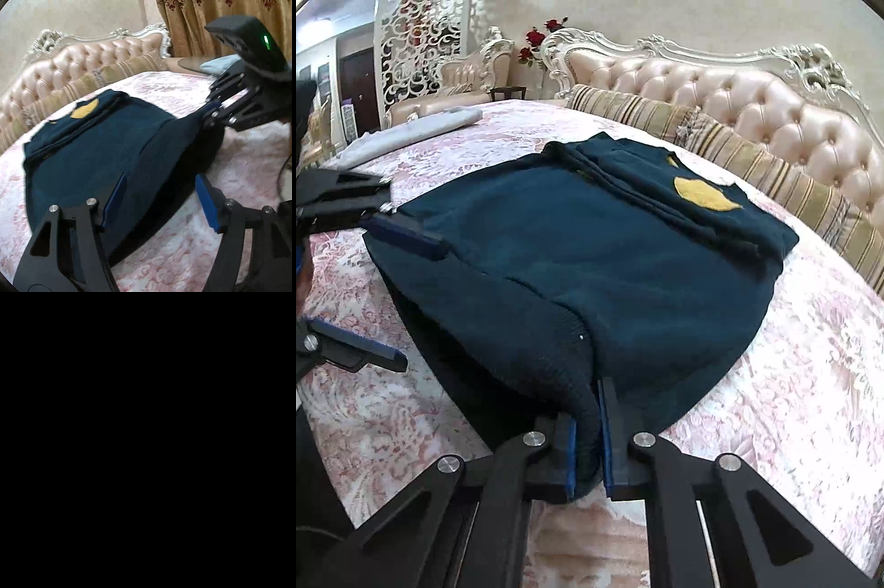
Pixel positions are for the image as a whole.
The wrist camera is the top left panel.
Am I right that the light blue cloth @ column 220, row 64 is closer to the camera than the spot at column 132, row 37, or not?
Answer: Yes
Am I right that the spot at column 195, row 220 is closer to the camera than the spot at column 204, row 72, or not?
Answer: Yes
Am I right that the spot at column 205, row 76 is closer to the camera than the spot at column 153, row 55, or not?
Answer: Yes
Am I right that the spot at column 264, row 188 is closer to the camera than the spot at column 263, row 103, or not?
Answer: No
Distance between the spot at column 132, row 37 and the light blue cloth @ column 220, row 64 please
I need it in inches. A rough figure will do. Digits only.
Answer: 44
